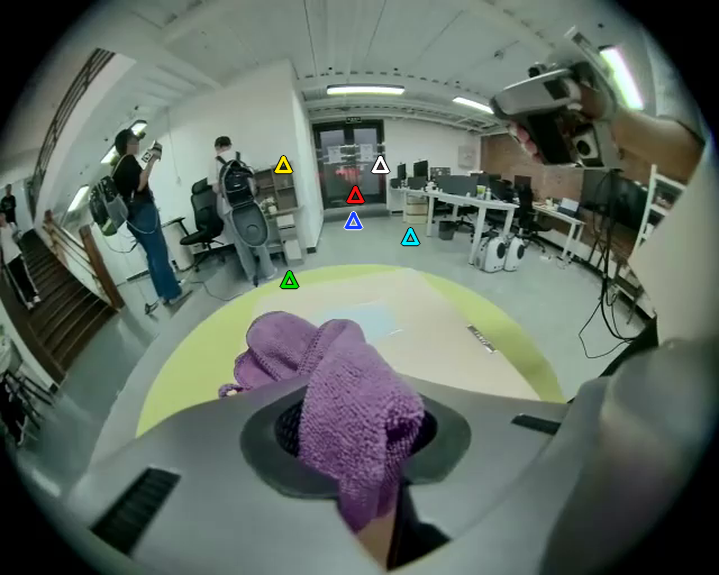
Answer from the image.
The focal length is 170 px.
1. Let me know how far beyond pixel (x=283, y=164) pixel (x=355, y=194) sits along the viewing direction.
2.64 meters
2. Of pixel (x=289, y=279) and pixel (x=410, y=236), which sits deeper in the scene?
pixel (x=410, y=236)
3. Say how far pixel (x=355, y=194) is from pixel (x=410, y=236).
2.48 meters
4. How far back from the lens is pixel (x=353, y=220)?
4.15 meters
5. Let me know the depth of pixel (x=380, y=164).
3.96 meters
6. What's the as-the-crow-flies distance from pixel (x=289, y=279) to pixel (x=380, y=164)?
4.93 meters
